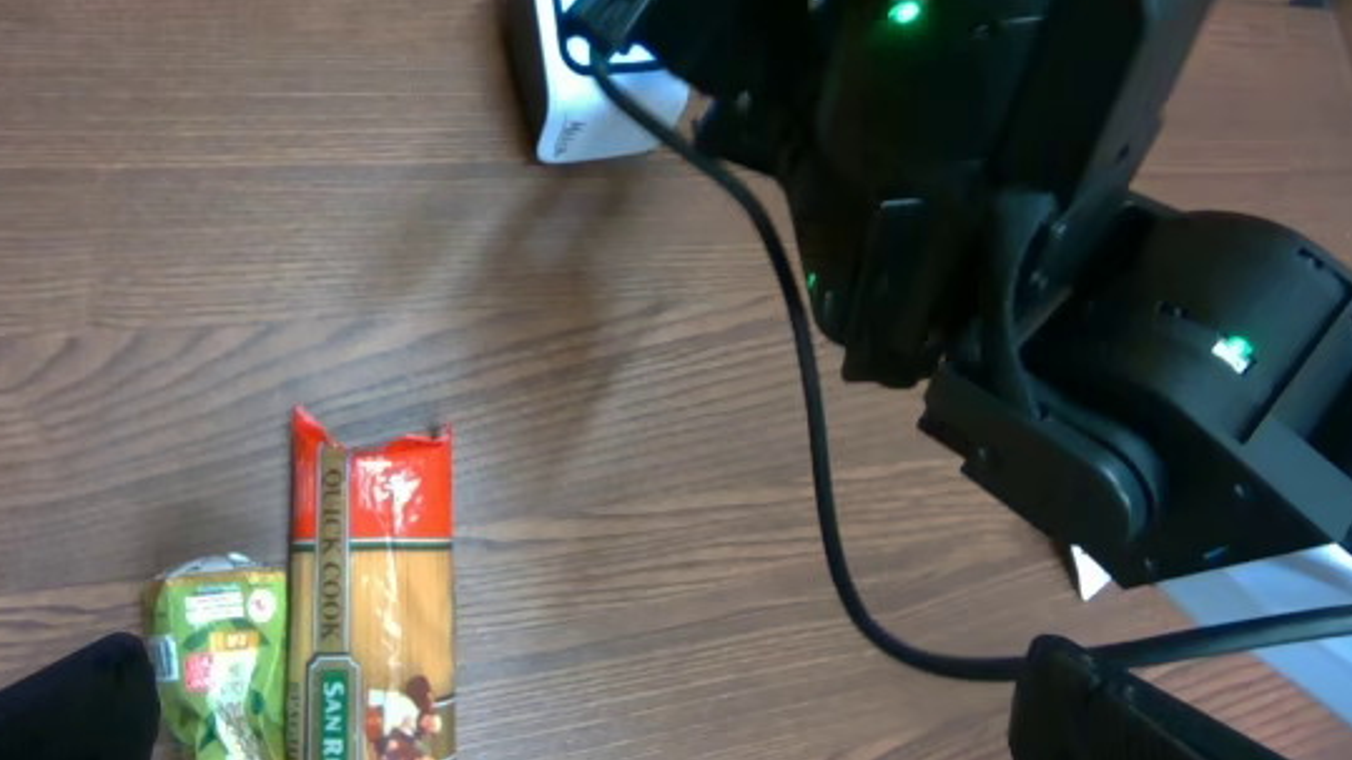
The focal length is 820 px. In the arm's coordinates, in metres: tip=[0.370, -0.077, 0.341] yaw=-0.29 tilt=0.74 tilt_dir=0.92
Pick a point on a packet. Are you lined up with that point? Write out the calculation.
Packet: pixel (374, 502)
Spot straight below the gripper: (360, 605)
Offset right in the image ≈ 0.004 m
Offset up in the image ≈ 0.047 m
Image right, in the arm's axes = (cos(yaw), sin(yaw)) = (cos(-0.29), sin(-0.29)) = (0.958, -0.286)
Image up, in the arm's axes = (-sin(yaw), cos(yaw)) = (0.286, 0.958)
Move = offset right × image right + offset up × image up = 0.004 × (0.958, -0.286) + 0.047 × (0.286, 0.958) = (0.017, 0.044) m
New position = tip + move = (0.370, -0.077) + (0.017, 0.044) = (0.387, -0.033) m
Distance to move = √(0.017² + 0.044²) = 0.047 m
Lined up (within 0.02 m)? 0.047 ≥ 0.02, so no
